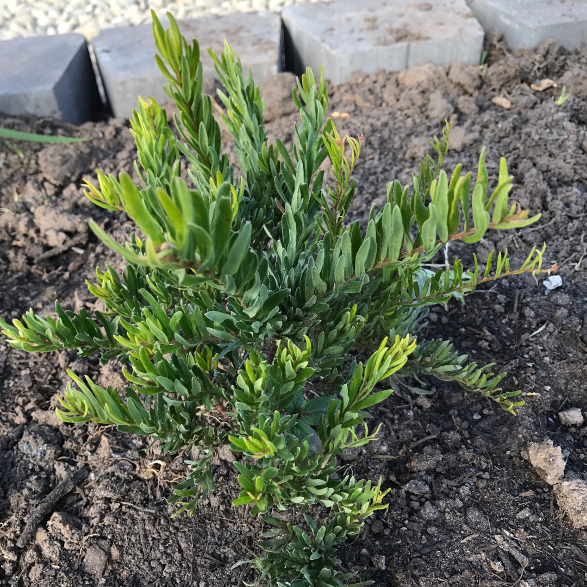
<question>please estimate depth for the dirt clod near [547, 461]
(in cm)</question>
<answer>Its depth is about 55.0 cm.</answer>
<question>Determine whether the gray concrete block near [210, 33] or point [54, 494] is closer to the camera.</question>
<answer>Should be point [54, 494].</answer>
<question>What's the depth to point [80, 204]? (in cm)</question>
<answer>It's about 77.5 cm away.</answer>
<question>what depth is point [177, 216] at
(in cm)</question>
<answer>Looks like 39.4 cm.</answer>
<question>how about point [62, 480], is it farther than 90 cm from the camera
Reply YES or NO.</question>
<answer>NO</answer>
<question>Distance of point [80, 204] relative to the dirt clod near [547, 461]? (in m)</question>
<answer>I get 0.459 m.</answer>
